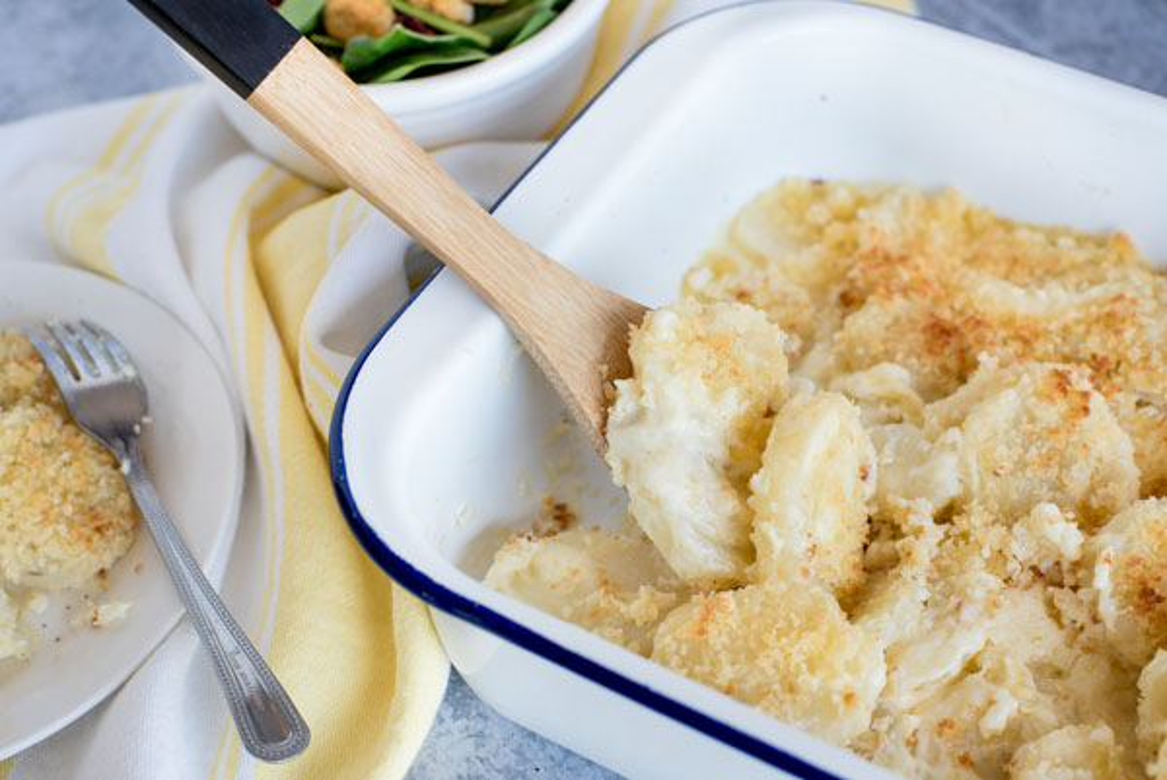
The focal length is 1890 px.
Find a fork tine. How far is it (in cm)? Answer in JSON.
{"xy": [117, 353], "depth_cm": 70.0}
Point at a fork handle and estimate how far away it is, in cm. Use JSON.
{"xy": [222, 633], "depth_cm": 61.6}
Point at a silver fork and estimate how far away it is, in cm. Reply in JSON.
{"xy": [121, 432], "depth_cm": 68.2}
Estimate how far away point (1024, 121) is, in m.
0.700
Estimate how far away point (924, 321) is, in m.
0.672
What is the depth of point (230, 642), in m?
0.614
